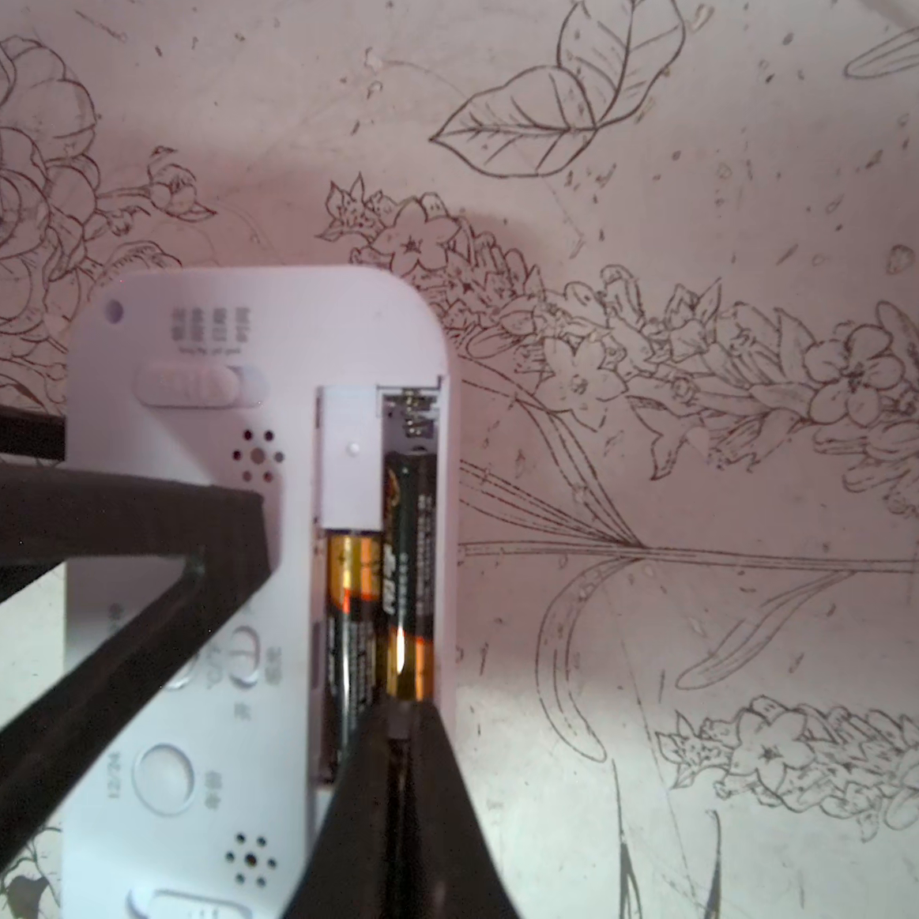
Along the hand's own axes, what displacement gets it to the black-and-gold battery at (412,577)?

0.1 inches right; 0.9 inches up; 0.6 inches forward.

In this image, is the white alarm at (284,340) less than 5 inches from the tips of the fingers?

Yes.

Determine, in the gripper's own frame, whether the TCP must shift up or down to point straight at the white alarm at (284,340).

Up.

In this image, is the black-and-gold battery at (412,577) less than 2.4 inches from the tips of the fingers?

Yes.

